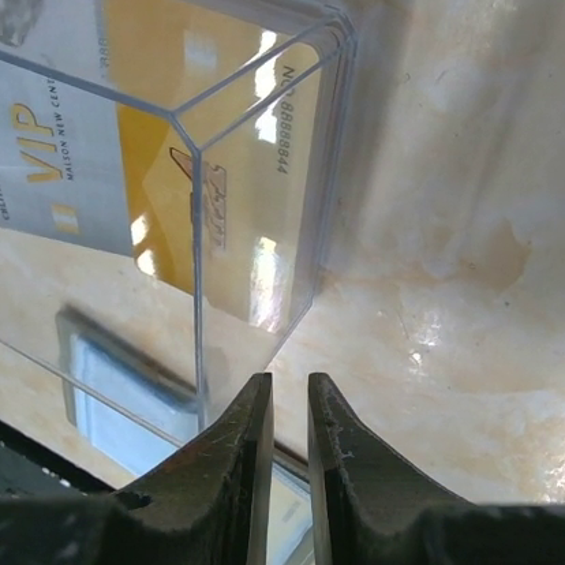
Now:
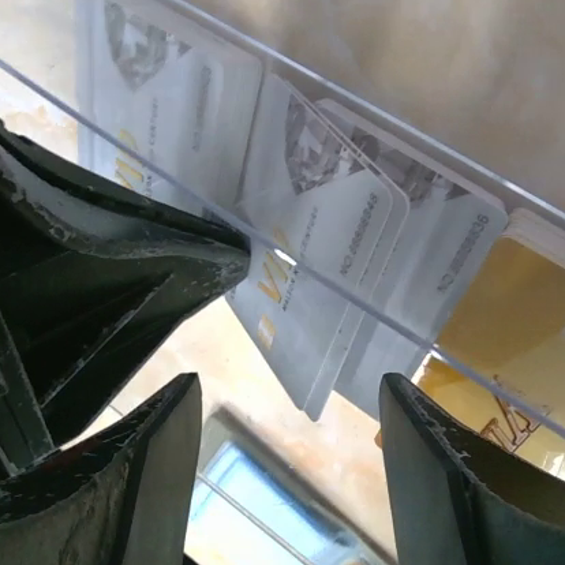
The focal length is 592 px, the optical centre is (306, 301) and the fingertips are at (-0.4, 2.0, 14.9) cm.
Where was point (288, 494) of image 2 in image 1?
[135, 373]
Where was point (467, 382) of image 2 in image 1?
[157, 163]
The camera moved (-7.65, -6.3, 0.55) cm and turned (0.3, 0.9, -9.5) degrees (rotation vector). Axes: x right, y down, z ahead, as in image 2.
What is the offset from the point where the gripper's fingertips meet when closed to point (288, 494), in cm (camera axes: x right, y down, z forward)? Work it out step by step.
In image 1: (135, 373)
Lens distortion: small
Corrected for the turn = (135, 373) rotated by (-0.3, -0.9, 9.5) degrees = (115, 346)
Disparity in x = 115 − 288 = -173 px
Pixels from centre = 115 − 306 = -191 px
Depth = (focal length × move right − pixels from centre × move ahead) / disparity = (592 × (-7.65) − (-191) × 0.55) / (-173) = (-4528.8 − (-105.05)) / (-173) = -4423.75 / (-173) = 25.6 cm
Right of the camera = (x − centre x) × depth / focal length = (288 − 306) × 25.6 / 592 = -0.8 cm
Down from the camera = (y − centre y) × depth / focal length = (494 − 301) × 25.6 / 592 = 8.3 cm
From the fingertips = (right, down, depth) − fingertips = (-0.8, 8.3, 25.6) − (-0.4, 2.0, 14.9) = (-0.4, 6.3, 10.7) cm
Is that point where the fingertips would close? no
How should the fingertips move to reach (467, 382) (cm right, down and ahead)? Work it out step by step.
In image 1: (157, 163)
Lens distortion: small
Corrected for the turn = (157, 163) rotated by (-0.3, -0.9, 9.5) degrees = (172, 142)
Disparity in x = 172 − 467 = -295 px
Pixels from centre = 172 − 306 = -134 px
Depth = (focal length × move right − pixels from centre × move ahead) / disparity = (592 × (-7.65) − (-134) × 0.55) / (-295) = (-4528.8 − (-73.7)) / (-295) = -4455.1 / (-295) = 15.1 cm
Right of the camera = (x − centre x) × depth / focal length = (467 − 306) × 15.1 / 592 = 4.1 cm
Down from the camera = (y − centre y) × depth / focal length = (382 − 301) × 15.1 / 592 = 2.1 cm
From the fingertips = (right, down, depth) − fingertips = (4.1, 2.1, 15.1) − (-0.4, 2.0, 14.9) = (4.5, 0.1, 0.2) cm
Is that point where the fingertips would close? maybe
